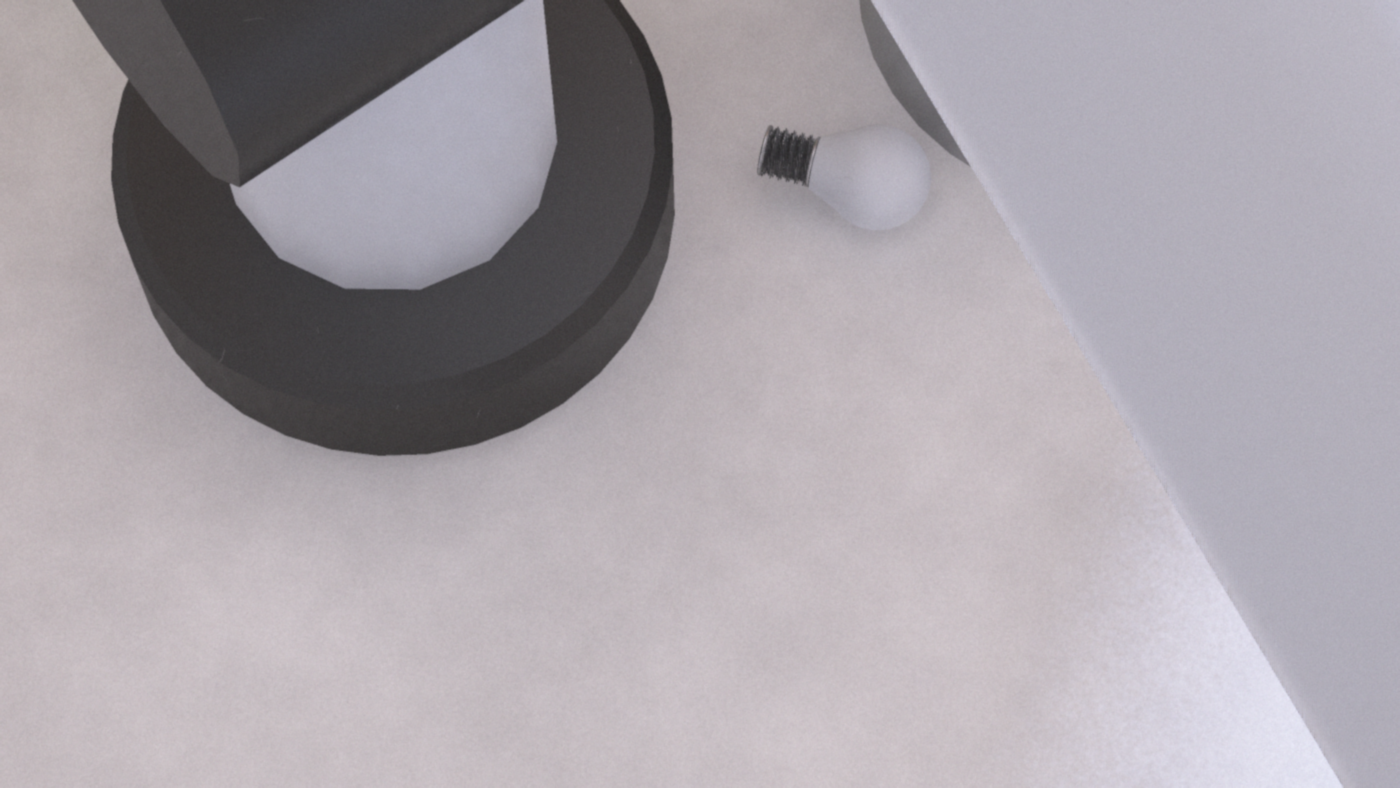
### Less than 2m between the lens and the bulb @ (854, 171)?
Yes.

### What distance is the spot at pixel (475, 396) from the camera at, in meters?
0.711

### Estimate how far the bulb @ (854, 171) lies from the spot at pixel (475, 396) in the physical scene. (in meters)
0.099

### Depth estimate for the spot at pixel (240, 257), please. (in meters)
0.719

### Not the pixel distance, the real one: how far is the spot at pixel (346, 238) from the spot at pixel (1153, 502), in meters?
0.184

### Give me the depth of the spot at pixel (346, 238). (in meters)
0.692

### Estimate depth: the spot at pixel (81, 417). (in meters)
0.743

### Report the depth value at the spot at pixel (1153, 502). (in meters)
0.734

